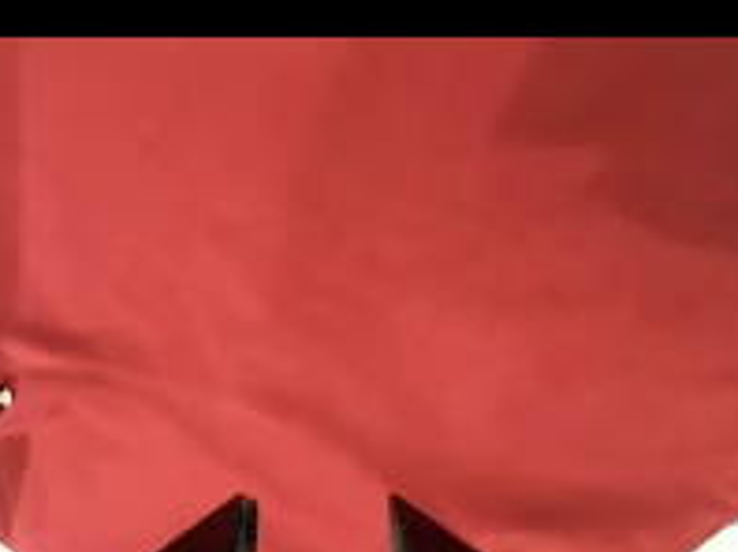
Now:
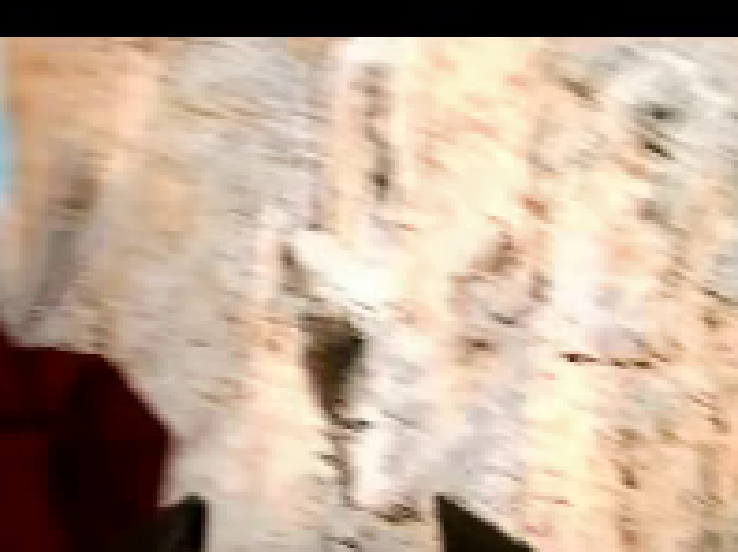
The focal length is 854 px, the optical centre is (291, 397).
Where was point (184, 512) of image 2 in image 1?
on the gripper
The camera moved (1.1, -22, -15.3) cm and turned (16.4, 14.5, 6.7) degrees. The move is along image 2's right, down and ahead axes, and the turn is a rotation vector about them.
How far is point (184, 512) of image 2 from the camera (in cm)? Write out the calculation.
Match in image 1: it moves with the camera, so can't triangulate
Depth by eye: about 15.6 cm
